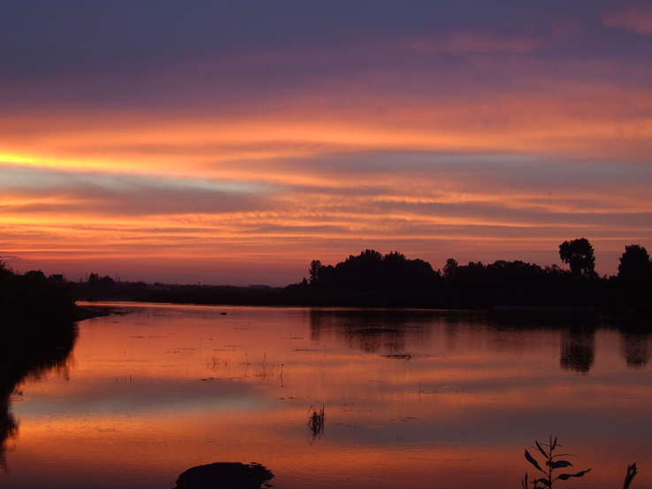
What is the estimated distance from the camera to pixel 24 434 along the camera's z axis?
13.6m

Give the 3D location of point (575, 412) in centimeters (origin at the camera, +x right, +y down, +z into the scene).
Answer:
(672, 453, 1712)

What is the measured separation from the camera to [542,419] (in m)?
16.1

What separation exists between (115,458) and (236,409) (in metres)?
4.72

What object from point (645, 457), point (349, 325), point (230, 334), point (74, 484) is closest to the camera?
point (74, 484)

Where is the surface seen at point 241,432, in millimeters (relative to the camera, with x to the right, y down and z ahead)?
(-1840, 4126, 13914)

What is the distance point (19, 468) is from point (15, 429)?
3135 millimetres

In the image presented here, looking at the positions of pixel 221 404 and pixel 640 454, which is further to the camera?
pixel 221 404

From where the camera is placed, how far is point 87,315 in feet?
199

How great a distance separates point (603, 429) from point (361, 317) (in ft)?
149

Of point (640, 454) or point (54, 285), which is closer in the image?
point (640, 454)

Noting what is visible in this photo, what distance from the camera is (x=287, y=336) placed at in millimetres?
38500

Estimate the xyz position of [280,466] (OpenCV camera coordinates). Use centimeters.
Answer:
(-81, 401, 1148)

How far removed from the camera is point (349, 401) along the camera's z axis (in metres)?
17.7

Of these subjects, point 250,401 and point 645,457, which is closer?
point 645,457

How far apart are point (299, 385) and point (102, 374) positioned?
289 inches

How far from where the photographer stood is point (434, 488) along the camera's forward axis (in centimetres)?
1077

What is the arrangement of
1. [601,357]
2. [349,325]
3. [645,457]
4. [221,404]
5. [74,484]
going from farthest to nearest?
1. [349,325]
2. [601,357]
3. [221,404]
4. [645,457]
5. [74,484]

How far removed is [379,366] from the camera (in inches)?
992

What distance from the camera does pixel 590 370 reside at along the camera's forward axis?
2547 centimetres

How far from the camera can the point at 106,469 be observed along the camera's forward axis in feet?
36.6

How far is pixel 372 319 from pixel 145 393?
40255 millimetres

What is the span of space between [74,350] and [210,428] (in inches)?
735
